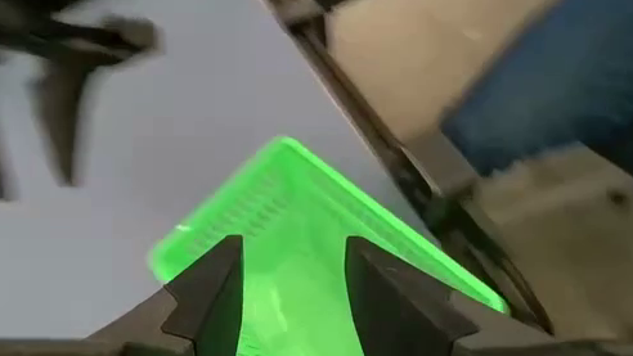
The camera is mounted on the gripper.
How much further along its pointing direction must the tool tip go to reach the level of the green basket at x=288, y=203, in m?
0.175 meters
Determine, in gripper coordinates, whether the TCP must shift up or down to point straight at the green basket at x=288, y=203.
down
